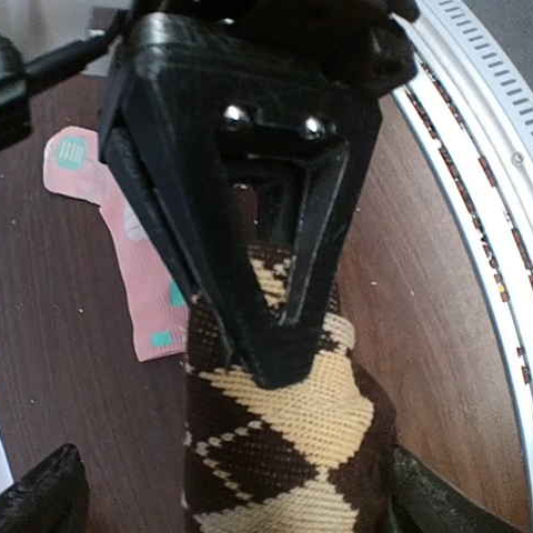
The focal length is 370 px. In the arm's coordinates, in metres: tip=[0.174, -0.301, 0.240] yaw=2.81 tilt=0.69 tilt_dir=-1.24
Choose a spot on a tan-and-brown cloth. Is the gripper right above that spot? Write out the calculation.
Tan-and-brown cloth: at (287, 460)
Going straight down, the gripper lands at: (232, 471)
Offset right in the image: about 0.019 m
Offset up in the image: about 0.011 m
Image right, in the arm's axes = (cos(yaw), sin(yaw)) = (cos(2.81), sin(2.81)) = (-0.946, 0.326)
Image up, in the arm's axes = (-sin(yaw), cos(yaw)) = (-0.326, -0.946)
Move = offset right * image right + offset up * image up = 0.019 * (-0.946, 0.326) + 0.011 * (-0.326, -0.946) = (-0.022, -0.004) m
Goal = tip + move = (0.174, -0.301) + (-0.022, -0.004) = (0.152, -0.305) m
Length of the move = sqrt((-0.022)^2 + (-0.004)^2) = 0.022 m
Lined up (within 0.02 m)? 0.022 >= 0.02, so no
